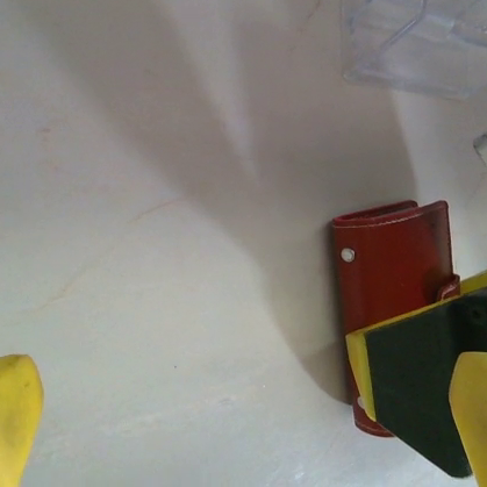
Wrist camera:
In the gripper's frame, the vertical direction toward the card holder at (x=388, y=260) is down.
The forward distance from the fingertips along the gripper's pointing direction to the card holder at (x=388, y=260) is 4.4in.
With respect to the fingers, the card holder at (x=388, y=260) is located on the right.
